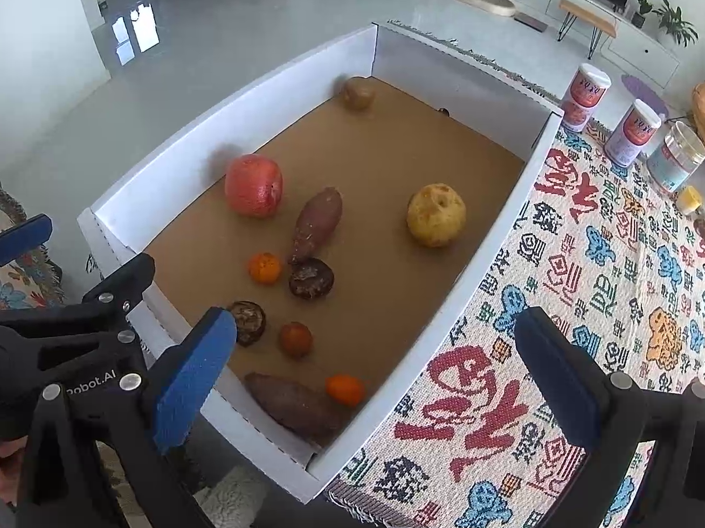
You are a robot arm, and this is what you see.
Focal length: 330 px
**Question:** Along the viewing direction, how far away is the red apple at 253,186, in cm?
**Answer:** about 31.8cm

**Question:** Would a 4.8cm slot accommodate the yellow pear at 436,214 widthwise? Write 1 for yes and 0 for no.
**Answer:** 0

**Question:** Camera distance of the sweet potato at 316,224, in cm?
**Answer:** about 32.5cm

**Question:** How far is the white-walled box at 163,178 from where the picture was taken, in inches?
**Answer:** about 11.6in

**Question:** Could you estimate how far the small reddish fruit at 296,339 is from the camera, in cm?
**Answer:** about 27.1cm

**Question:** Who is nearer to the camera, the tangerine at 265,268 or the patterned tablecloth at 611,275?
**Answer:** the tangerine

